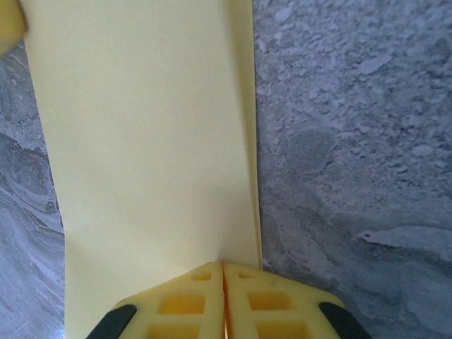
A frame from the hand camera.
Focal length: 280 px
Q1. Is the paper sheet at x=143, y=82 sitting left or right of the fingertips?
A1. Left.

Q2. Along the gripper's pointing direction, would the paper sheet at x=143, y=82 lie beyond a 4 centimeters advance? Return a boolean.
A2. False

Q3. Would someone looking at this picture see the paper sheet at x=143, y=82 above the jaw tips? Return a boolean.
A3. True.

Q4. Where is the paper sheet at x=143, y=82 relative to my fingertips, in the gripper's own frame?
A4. Left by 2.6 centimeters, up by 6.0 centimeters, forward by 1.7 centimeters.

